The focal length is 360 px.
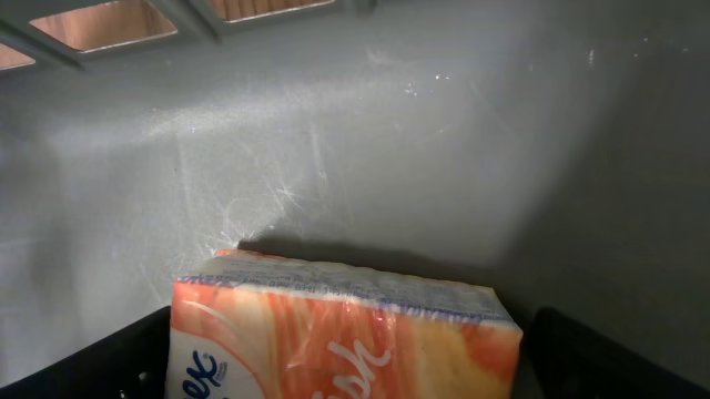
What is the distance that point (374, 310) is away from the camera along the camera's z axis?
0.069 m

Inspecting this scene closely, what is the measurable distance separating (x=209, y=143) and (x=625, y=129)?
4.14 inches

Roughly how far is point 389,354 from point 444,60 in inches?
2.71

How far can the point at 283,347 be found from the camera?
0.071 metres

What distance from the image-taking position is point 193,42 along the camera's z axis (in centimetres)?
8.8

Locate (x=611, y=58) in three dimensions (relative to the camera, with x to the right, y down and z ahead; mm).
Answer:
(61, -34, 85)

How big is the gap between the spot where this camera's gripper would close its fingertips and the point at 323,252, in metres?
0.021

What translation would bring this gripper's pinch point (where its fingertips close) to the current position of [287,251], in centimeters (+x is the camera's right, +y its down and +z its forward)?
(-1.8, -2.0, 0.2)

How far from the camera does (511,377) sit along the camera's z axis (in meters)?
0.067

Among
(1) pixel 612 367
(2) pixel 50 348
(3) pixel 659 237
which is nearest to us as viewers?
(1) pixel 612 367

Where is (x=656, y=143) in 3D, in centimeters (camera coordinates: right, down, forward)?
(7.1, -1.3, 8.5)

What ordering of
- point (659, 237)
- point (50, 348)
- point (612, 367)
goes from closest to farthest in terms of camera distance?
point (612, 367)
point (659, 237)
point (50, 348)

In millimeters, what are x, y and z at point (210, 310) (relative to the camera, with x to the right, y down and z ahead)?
(-30, 22, 72)

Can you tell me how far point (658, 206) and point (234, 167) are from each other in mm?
107

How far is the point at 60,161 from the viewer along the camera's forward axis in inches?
4.03

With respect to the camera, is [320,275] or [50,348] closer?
[320,275]

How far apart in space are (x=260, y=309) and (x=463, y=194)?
55 mm

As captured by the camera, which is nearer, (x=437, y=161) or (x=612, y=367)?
(x=612, y=367)

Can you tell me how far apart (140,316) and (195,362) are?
42 millimetres

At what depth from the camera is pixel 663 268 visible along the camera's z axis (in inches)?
3.41

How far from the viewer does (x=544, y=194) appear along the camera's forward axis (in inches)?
3.49

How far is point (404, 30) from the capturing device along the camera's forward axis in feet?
0.288

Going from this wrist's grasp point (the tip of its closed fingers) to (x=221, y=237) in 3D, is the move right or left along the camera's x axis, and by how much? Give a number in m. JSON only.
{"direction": "left", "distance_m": 0.036}

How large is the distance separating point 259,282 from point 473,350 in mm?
43

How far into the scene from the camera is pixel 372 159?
9.3 centimetres
